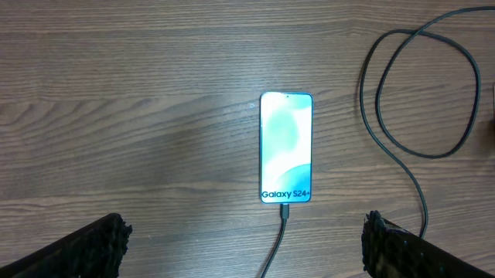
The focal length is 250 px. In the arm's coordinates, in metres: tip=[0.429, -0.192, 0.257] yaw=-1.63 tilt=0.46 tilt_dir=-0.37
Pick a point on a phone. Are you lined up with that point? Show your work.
Phone: at (286, 107)
Spot straight below the gripper: (218, 159)
Offset right in the picture ~ 0.094 m
Offset up in the picture ~ 0.074 m
Picture right, in the arm's axes = (cos(yaw), sin(yaw)) = (cos(-1.63), sin(-1.63)) = (-0.059, -0.998)
Picture up, in the arm's axes = (-sin(yaw), cos(yaw)) = (0.998, -0.059)
Move = offset right * picture right + offset up * picture up = 0.094 * (-0.059, -0.998) + 0.074 * (0.998, -0.059) = (0.068, -0.098) m
Goal = tip + move = (0.429, -0.192) + (0.068, -0.098) = (0.497, -0.290) m
Distance to move = sqrt(0.068**2 + (-0.098)**2) = 0.119 m
Lined up (within 0.02 m)? 0.119 >= 0.02, so no
